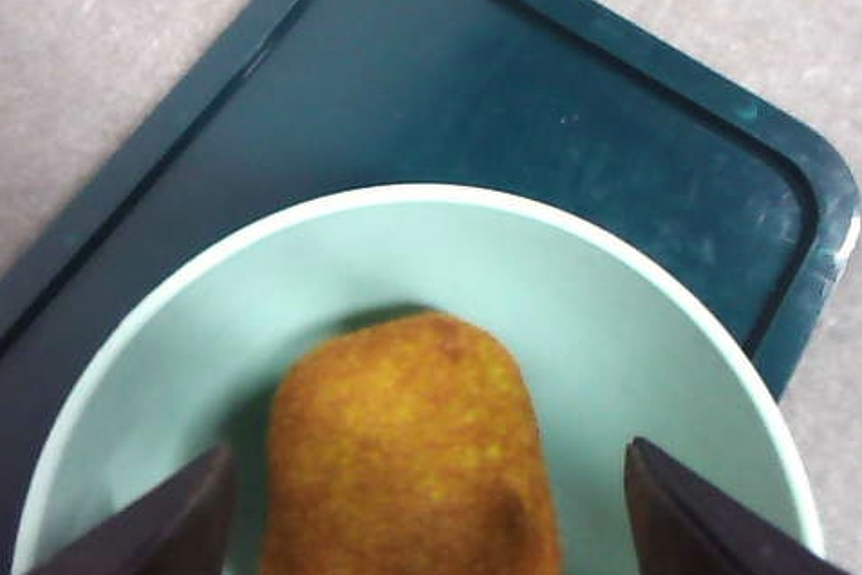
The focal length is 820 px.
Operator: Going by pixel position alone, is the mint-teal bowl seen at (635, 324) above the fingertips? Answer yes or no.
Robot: Yes.
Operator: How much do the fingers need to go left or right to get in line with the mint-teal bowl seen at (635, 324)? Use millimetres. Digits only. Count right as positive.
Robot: +36
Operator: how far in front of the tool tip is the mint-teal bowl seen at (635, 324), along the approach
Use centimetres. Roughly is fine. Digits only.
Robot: 3
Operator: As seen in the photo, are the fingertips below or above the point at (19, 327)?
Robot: Below.
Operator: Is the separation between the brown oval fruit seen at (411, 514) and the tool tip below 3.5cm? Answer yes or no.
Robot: Yes.
